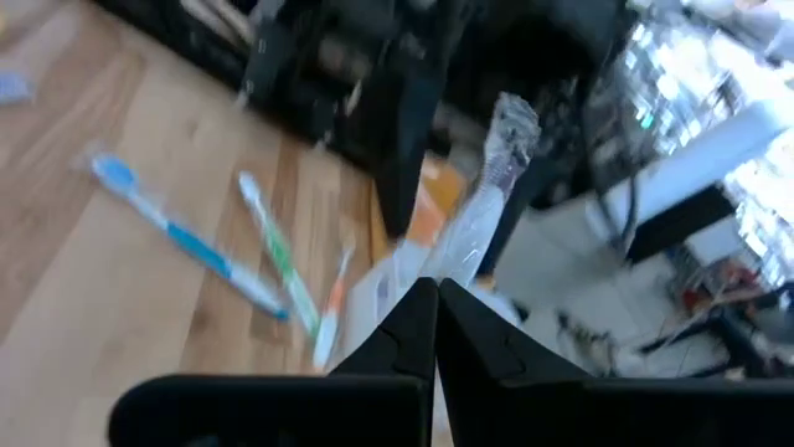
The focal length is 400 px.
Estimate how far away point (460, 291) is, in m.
0.095
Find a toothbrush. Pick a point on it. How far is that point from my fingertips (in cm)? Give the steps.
Where the fingertips would meet: at (434, 294), depth ≈ 10.9 cm
Toothbrush: at (112, 169), depth ≈ 29.8 cm
Forward = object depth - fingertip depth = 29.8 - 10.9 = 18.9 cm
Right of the fingertips ≈ -22.1 cm
Down from the fingertips ≈ -6.0 cm
Distance = √(forward² + right² + down²) = √(18.9² + (-22.1)² + (-6.0)²) = 29.7 cm
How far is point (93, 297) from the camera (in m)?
0.248
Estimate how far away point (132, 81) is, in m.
0.367
